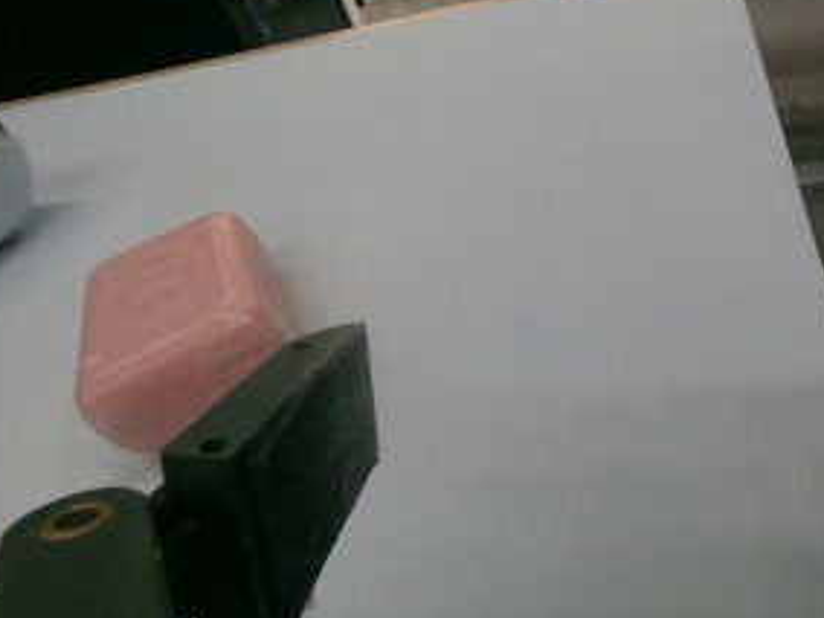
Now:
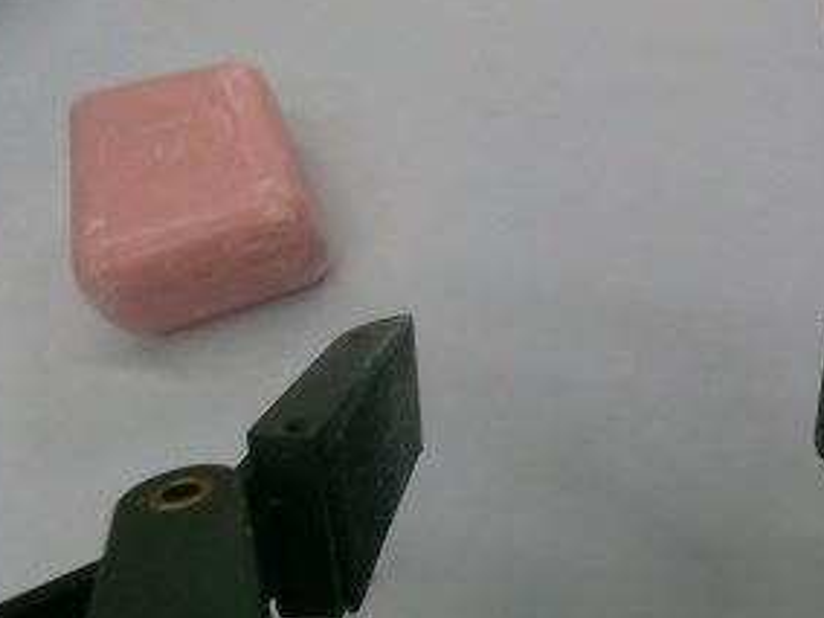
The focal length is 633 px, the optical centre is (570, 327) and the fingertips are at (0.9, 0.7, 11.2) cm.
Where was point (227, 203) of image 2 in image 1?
[196, 320]
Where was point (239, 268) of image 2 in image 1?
[214, 375]
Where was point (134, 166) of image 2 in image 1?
[127, 309]
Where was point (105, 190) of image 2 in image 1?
[103, 332]
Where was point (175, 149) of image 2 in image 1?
[160, 288]
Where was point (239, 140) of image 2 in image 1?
[212, 269]
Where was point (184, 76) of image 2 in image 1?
[174, 231]
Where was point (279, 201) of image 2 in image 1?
[239, 310]
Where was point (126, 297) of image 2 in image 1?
[120, 418]
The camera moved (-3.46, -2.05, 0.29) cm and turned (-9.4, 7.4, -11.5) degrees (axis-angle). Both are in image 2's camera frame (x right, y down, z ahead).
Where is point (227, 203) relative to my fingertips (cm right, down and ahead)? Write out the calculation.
Same point in image 1: (196, 320)
Lens distortion: small
With the camera's turn undone = (196, 320) rotated by (9.4, -7.4, 11.5) degrees = (85, 117)
Disparity in x = 85 - 227 = -142 px
Pixels from centre = 85 - 570 = -485 px
Depth = (focal length * move right - pixels from centre * move ahead) / disparity = (633 * (-3.46) - (-485) * 0.29) / (-142) = (-2190.18 - (-140.65)) / (-142) = -2049.53 / (-142) = 14.4 cm
Right of the camera = (x - centre x) * depth / focal length = (227 - 570) * 14.4 / 633 = -7.8 cm
Down from the camera = (y - centre y) * depth / focal length = (203 - 327) * 14.4 / 633 = -2.8 cm
From the fingertips = (right, down, depth) - fingertips = (-7.8, -2.8, 14.4) - (0.9, 0.7, 11.2) = (-8.7, -3.5, 3.2) cm
Between the fingers? no
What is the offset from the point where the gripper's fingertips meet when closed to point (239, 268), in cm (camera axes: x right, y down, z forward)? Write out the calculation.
Same point in image 1: (214, 375)
Lens distortion: small
With the camera's turn undone = (214, 375) rotated by (9.4, -7.4, 11.5) degrees = (101, 183)
Disparity in x = 101 - 239 = -138 px
Pixels from centre = 101 - 570 = -469 px
Depth = (focal length * move right - pixels from centre * move ahead) / disparity = (633 * (-3.46) - (-469) * 0.29) / (-138) = (-2190.18 - (-136.01)) / (-138) = -2054.17 / (-138) = 14.9 cm
Right of the camera = (x - centre x) * depth / focal length = (239 - 570) * 14.9 / 633 = -7.8 cm
Down from the camera = (y - centre y) * depth / focal length = (268 - 327) * 14.9 / 633 = -1.4 cm
From the fingertips = (right, down, depth) - fingertips = (-7.8, -1.4, 14.9) - (0.9, 0.7, 11.2) = (-8.7, -2.1, 3.7) cm
Between the fingers? no
